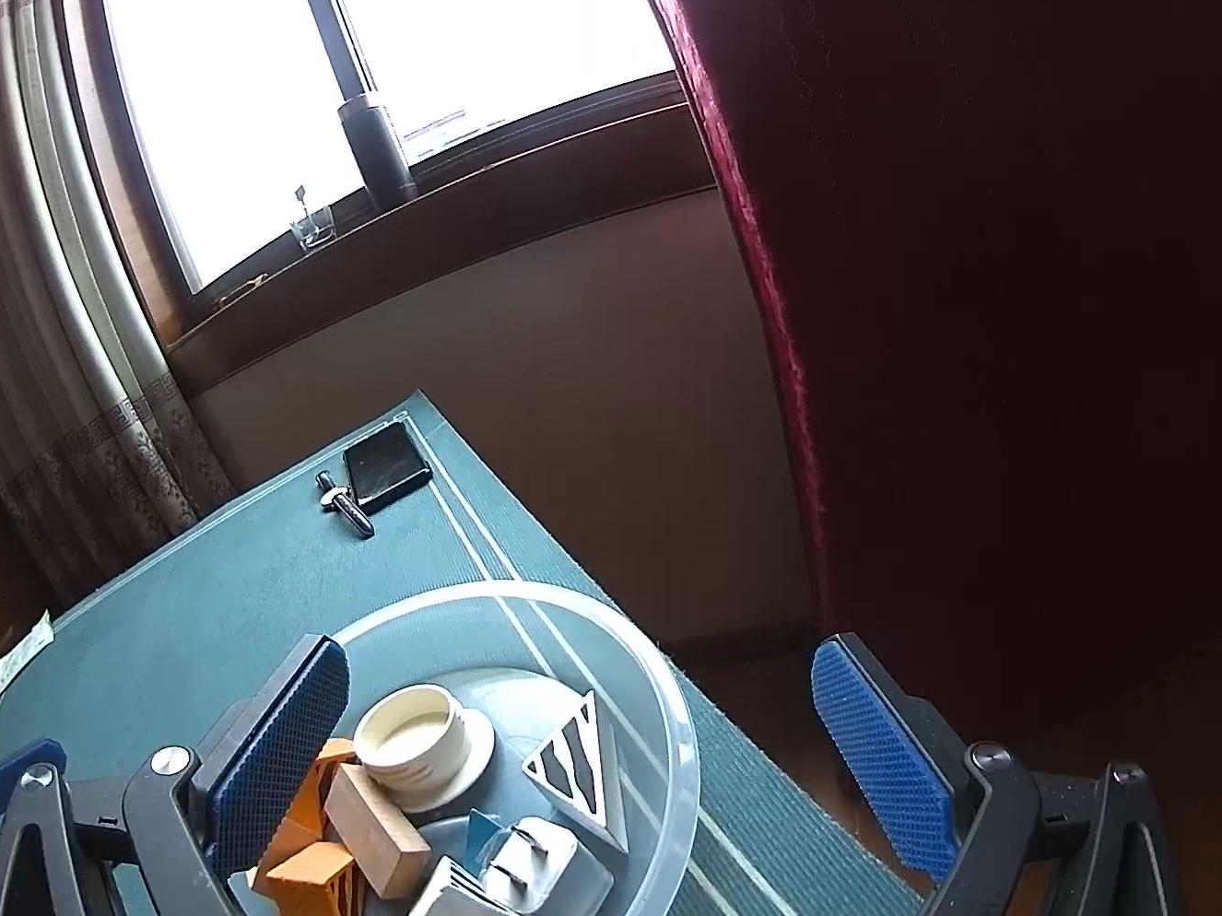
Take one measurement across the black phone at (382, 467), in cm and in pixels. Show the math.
Real size ≈ 7.3 cm
Opposite edges: (350, 485), (418, 448)
Size in pixels = √((418 − 350)² + (485 − 448)²) = 77 px
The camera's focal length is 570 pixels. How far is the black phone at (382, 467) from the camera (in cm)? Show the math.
Distance = focal length × real size ÷ size in pixels = 570 × 7.3 ÷ 77 = 54.0 cm
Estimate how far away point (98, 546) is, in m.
0.868
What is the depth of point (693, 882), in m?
0.153
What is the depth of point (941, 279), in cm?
35.0
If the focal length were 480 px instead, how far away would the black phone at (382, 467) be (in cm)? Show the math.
Distance = focal length × real size ÷ size in pixels = 480 × 7.3 ÷ 77 = 45.5 cm
